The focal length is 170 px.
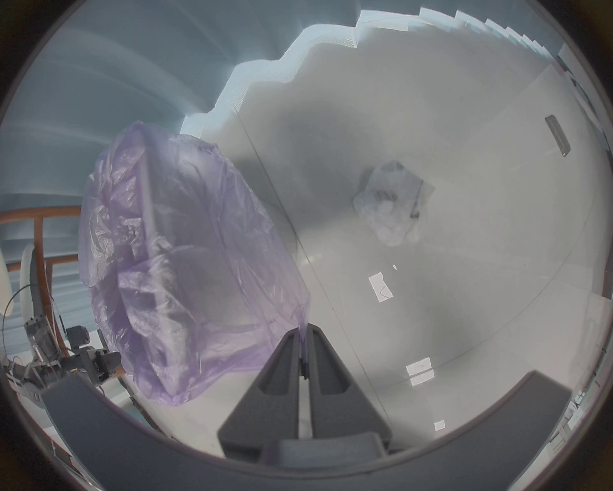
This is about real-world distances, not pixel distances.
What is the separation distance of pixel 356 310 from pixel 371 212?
0.532 ft

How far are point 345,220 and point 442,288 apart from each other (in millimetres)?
198

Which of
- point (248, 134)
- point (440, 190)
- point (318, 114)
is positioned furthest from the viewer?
point (248, 134)

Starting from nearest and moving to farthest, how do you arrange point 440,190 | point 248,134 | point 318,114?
point 440,190
point 318,114
point 248,134

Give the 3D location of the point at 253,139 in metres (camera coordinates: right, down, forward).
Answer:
(-0.105, -0.216, 0.289)

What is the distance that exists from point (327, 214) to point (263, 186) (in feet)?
0.431

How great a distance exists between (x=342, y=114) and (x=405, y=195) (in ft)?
0.627

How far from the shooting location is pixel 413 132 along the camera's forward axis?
0.206m

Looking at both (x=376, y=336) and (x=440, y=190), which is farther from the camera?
(x=376, y=336)

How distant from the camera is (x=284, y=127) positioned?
268 millimetres

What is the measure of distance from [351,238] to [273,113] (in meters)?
0.287

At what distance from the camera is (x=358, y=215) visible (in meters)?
0.247

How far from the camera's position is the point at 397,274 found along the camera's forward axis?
23.9cm

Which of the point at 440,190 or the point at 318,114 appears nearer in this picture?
the point at 440,190

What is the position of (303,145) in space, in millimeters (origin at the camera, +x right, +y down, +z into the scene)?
(-4, -176, 262)

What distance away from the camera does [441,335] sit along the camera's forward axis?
218mm

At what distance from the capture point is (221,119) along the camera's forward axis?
0.312 meters

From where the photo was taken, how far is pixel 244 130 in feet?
0.965

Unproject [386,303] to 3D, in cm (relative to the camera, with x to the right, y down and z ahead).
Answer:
(13.3, 9.4, 24.7)

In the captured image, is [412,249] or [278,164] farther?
[278,164]

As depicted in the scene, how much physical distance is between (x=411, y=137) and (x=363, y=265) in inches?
8.83

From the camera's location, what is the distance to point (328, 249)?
0.885ft

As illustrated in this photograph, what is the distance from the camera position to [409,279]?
23.4 centimetres
